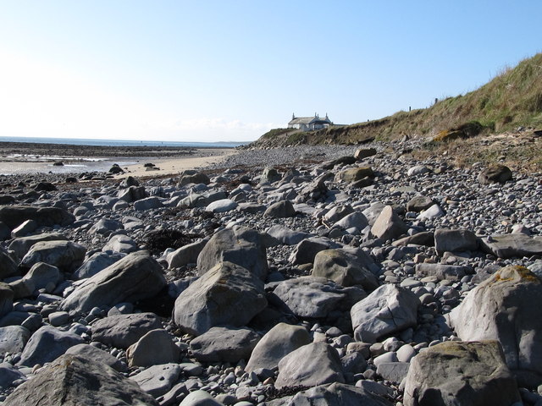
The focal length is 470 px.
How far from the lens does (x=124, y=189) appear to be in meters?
14.0

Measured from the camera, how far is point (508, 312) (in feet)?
11.3

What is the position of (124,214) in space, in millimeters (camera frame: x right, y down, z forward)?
(-3559, 279, 11461)

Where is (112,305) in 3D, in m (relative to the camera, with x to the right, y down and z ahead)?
(-1.77, 1.15, 5.24)

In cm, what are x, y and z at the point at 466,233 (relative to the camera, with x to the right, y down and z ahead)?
(244, 38, 588)

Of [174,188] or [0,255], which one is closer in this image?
[0,255]

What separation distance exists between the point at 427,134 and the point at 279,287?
19.3 metres

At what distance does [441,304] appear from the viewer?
15.2 ft

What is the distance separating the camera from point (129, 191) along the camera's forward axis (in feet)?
43.7

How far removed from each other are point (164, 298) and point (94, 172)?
22.2 metres

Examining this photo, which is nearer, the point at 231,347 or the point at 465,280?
the point at 231,347

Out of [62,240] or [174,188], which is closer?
[62,240]

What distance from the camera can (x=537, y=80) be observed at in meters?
15.5

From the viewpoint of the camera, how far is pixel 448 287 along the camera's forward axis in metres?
4.95

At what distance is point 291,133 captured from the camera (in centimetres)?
6425

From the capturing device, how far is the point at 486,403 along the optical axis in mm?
2828

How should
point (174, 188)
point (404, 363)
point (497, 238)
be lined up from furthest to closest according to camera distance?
point (174, 188) → point (497, 238) → point (404, 363)

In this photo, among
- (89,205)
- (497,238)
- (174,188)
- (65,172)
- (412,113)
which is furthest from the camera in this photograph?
(412,113)

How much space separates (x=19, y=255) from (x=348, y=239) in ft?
17.6

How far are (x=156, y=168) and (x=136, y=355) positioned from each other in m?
26.9

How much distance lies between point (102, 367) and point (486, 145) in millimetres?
11222

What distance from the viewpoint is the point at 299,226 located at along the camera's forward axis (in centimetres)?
849

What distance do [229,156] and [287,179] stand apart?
2605 centimetres
